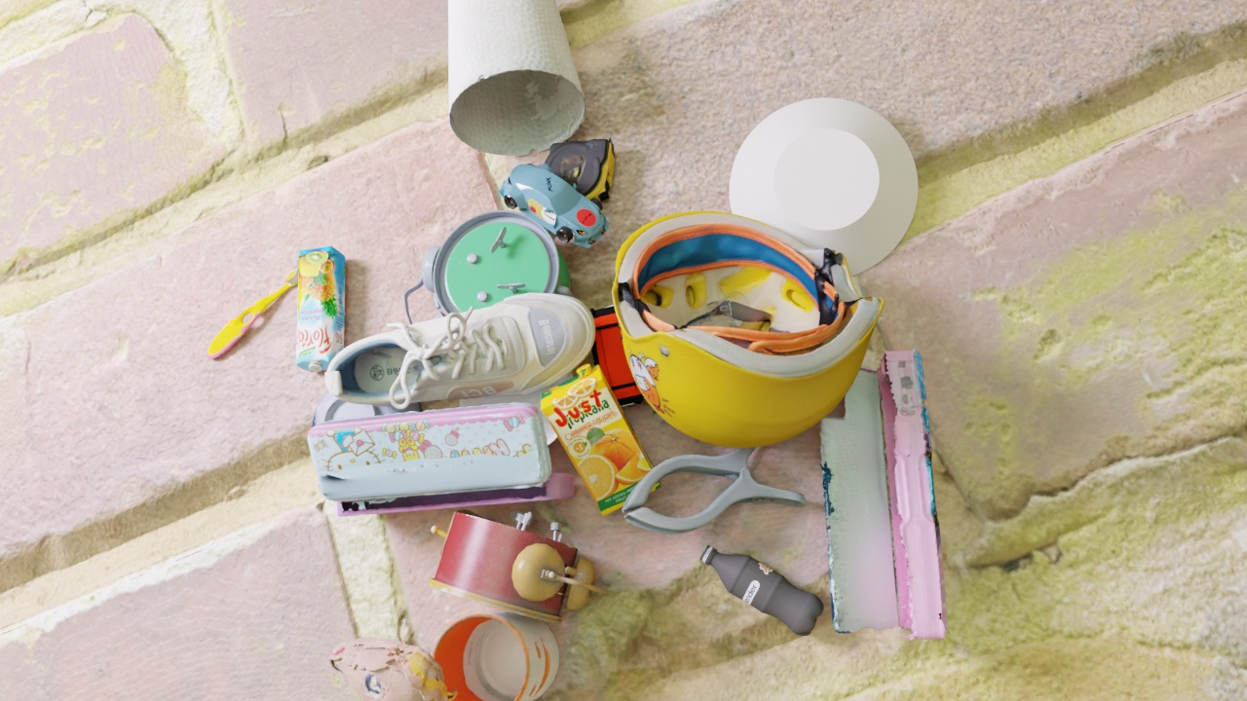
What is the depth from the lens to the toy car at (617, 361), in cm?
83.1
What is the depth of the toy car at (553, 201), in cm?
83.8
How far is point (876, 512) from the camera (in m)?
0.700
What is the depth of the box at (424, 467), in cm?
78.4
